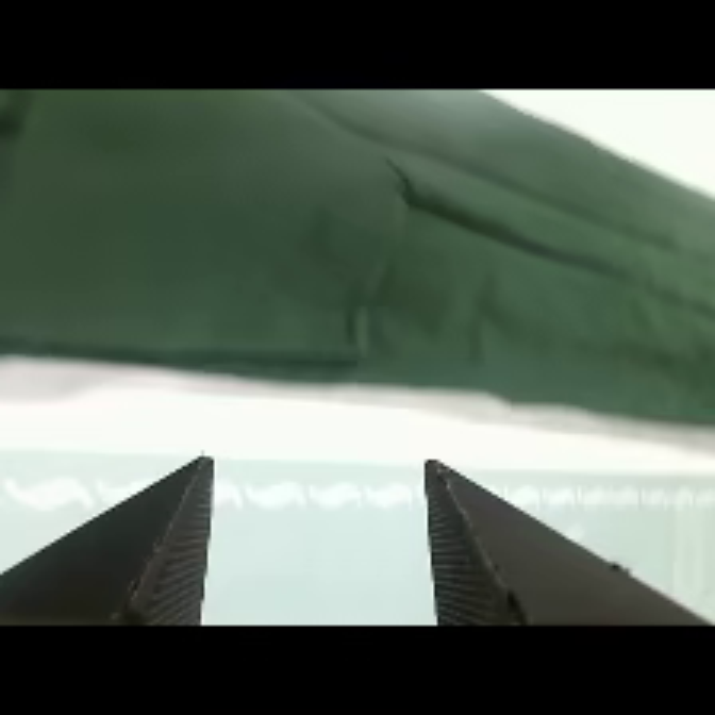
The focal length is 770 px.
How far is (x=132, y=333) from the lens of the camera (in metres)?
0.317

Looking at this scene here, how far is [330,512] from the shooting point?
375 mm

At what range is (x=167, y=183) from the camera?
12.75 inches

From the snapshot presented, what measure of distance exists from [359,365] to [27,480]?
0.541 ft

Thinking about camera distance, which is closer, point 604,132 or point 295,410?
point 295,410

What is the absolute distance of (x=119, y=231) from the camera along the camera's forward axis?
12.31 inches

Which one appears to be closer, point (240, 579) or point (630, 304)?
point (240, 579)

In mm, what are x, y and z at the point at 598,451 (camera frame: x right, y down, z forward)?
(172, 53, 498)

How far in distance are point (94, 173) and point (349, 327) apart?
0.140 meters

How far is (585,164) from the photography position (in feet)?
1.595

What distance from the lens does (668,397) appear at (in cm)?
54.3

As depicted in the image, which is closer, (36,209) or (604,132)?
(36,209)

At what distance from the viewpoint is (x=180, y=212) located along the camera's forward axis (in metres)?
0.328

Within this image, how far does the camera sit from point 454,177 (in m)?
0.419

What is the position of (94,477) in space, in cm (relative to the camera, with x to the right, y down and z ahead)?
(-9.6, 4.3, 30.8)

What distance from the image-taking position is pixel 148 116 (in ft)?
1.040

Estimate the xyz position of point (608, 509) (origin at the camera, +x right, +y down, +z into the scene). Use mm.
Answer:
(181, 92, 505)

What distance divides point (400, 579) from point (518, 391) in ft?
0.434

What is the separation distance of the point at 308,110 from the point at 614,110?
24.5 centimetres

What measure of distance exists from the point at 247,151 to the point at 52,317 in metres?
0.115

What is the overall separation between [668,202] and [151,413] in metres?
0.404
